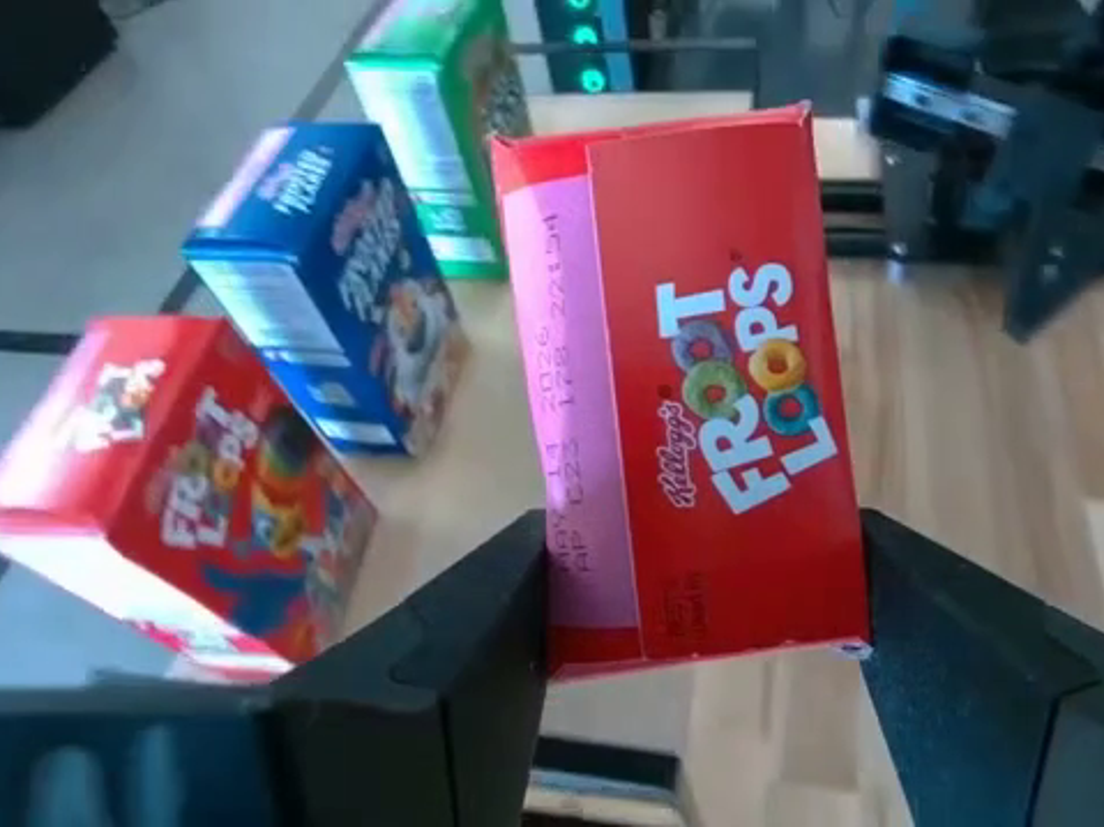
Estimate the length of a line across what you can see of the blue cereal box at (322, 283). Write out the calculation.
Physical span ≈ 12.7 cm
Edge pixels: (260, 139), (393, 450)
Span in the image = √((393 - 260)² + (450 - 139)²) = 338 px
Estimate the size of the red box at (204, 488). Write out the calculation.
Physical span ≈ 11.9 cm
Edge pixels: (42, 400), (356, 570)
Span in the image = √((356 - 42)² + (570 - 400)²) = 357 px
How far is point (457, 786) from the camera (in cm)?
6.1
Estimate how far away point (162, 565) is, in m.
0.194
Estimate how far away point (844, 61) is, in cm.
202.6
